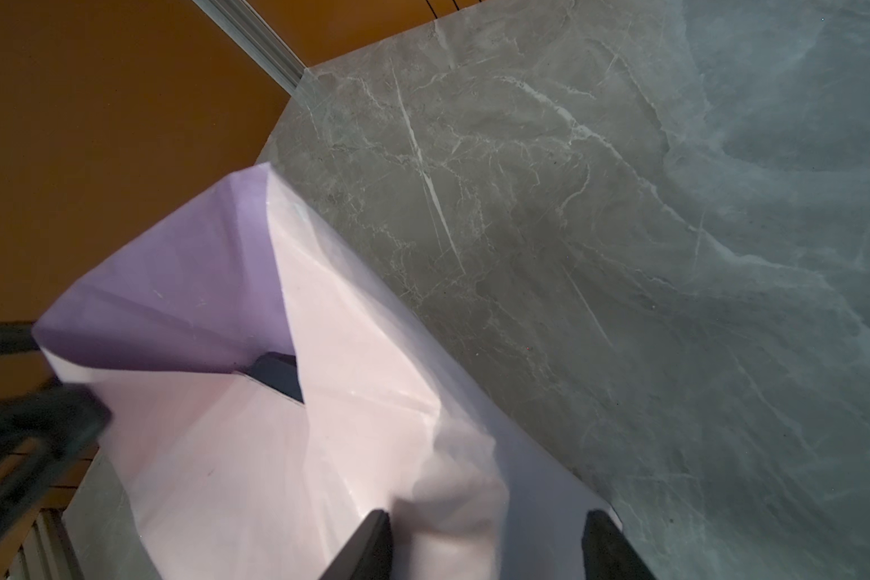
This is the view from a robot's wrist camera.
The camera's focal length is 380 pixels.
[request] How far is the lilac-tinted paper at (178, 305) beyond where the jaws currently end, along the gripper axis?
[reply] That'd be 0.056 metres.
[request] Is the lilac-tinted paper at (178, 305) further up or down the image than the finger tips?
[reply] The lilac-tinted paper at (178, 305) is further up in the image.
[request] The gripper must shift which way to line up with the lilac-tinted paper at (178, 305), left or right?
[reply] That's left.
